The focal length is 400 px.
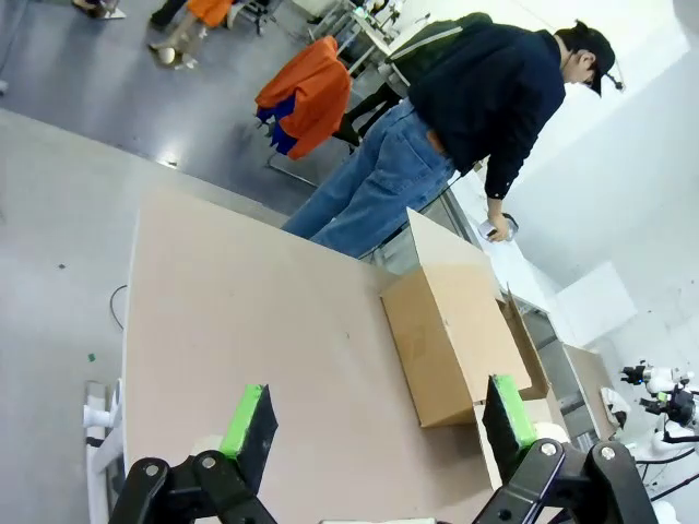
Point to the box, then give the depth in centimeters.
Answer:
[454, 328], 60.9 centimeters

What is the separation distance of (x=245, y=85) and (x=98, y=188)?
5.650 feet

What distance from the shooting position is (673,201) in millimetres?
2379

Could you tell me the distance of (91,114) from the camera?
5.001ft

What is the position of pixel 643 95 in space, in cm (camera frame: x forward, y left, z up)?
(153.8, -156.0, 91.4)

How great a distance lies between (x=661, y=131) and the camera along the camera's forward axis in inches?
68.97

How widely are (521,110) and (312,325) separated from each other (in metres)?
0.889

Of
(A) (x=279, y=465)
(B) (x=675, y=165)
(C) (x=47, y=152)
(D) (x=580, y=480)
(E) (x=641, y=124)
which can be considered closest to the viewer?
(D) (x=580, y=480)

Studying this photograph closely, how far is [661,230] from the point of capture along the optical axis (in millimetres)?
2520

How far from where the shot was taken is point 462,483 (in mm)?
567

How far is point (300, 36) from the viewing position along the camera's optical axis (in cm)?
428.3

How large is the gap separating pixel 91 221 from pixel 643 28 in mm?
2725

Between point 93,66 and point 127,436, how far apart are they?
2.234 m

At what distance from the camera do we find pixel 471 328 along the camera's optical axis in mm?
650

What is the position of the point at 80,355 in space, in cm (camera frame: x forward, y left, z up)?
(101.8, 84.0, -27.3)

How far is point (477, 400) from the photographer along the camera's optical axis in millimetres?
535

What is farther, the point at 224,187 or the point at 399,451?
the point at 224,187

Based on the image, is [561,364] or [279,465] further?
[561,364]
